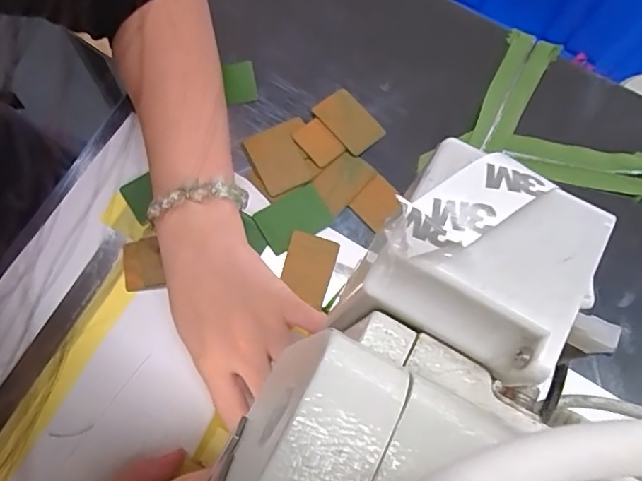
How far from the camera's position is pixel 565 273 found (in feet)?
0.380

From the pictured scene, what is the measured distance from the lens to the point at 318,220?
14.81 inches

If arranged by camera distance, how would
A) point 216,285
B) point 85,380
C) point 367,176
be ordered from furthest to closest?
point 367,176 > point 85,380 > point 216,285

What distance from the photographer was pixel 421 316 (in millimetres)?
121

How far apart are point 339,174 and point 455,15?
0.175 meters

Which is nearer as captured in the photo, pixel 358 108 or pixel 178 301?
pixel 178 301

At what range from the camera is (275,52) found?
41.9cm

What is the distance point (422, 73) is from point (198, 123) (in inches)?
7.53

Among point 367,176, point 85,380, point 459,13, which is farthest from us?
point 459,13

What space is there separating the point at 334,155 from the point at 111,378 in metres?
0.228

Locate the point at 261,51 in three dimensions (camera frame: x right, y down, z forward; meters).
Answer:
(-0.049, -0.155, 0.417)

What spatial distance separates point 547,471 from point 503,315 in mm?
42

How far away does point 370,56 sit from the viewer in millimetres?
427

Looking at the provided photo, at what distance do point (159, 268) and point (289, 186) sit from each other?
11.2cm

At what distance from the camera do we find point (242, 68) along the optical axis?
40.6 centimetres

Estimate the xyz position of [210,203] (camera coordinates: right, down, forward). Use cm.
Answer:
(-6.8, -2.2, 30.7)

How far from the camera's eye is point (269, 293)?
30.6cm

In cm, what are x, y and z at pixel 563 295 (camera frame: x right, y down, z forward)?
(5.3, 1.2, 11.5)

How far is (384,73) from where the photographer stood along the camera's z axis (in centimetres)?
42.2

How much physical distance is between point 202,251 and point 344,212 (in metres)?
0.121

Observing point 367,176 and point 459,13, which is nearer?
point 367,176

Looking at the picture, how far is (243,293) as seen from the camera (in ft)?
0.995

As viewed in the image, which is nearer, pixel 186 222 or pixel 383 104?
pixel 186 222
